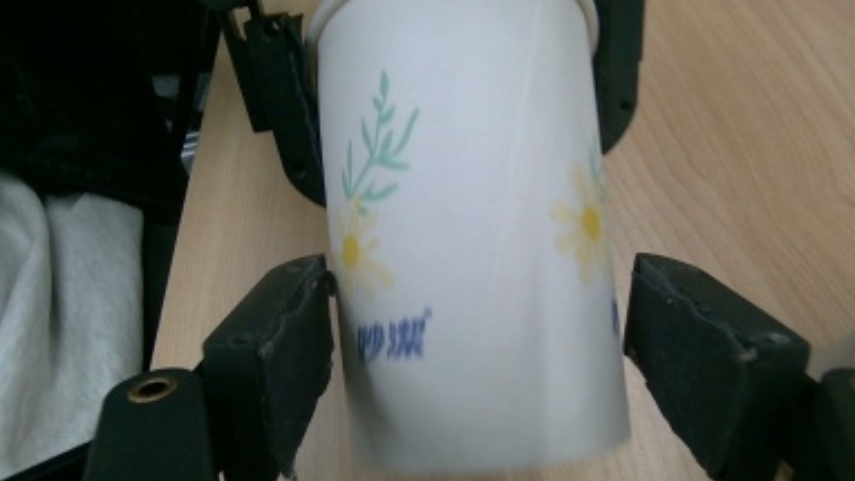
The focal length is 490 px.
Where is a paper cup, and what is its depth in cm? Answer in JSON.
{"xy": [466, 177], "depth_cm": 7.0}
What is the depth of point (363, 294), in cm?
7.3
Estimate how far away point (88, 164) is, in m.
0.29
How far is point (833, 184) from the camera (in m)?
0.21
